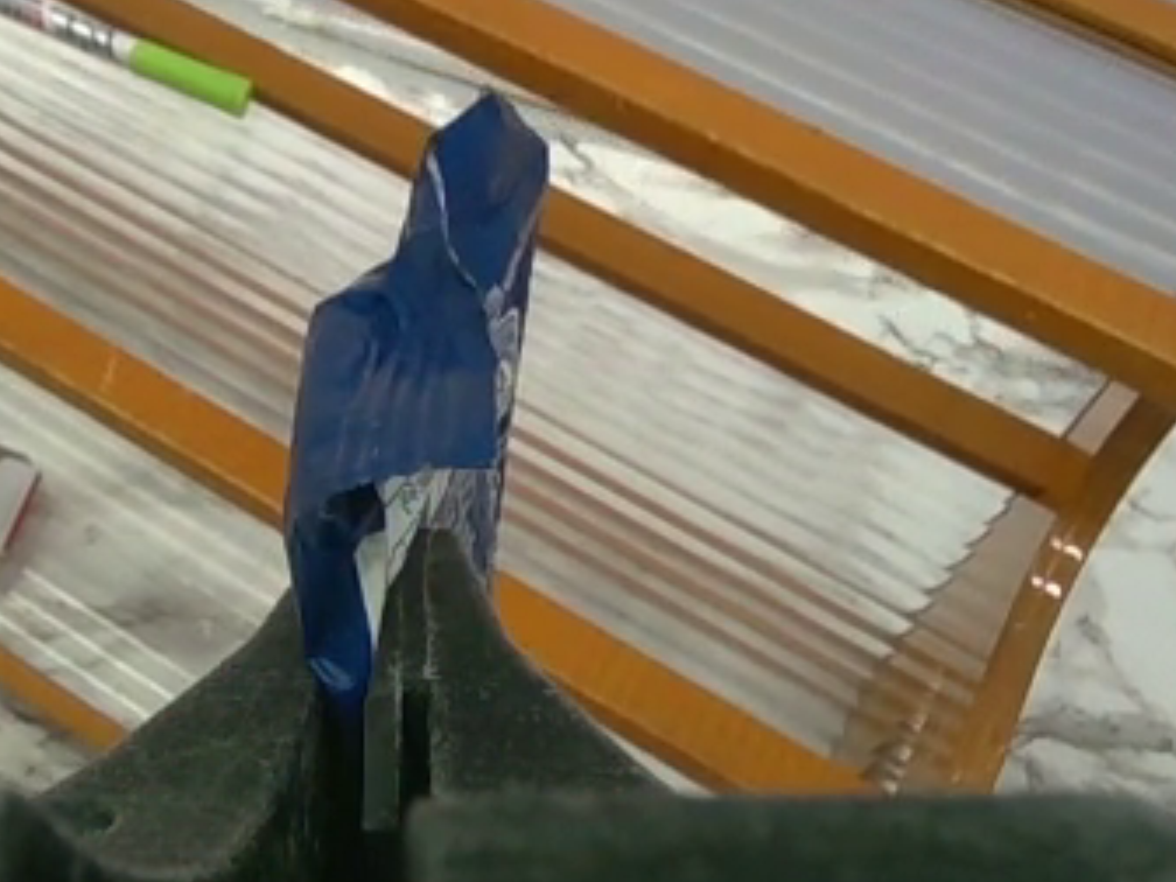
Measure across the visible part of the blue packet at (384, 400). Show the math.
Physical size: about 2.3 cm
Edges: (298, 388), (510, 418)
Apparent size = sqrt((510 - 298)^2 + (418 - 388)^2) = 214 px
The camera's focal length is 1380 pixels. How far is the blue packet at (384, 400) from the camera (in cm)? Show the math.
Distance from the camera = focal length * physical size / apparent size = 1380 * 2.3 / 214 = 14.8 cm
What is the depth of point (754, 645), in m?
0.514
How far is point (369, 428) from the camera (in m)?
0.129
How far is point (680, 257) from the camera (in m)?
0.411
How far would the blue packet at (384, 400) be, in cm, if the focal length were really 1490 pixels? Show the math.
Distance from the camera = focal length * physical size / apparent size = 1490 * 2.3 / 214 = 16.0 cm
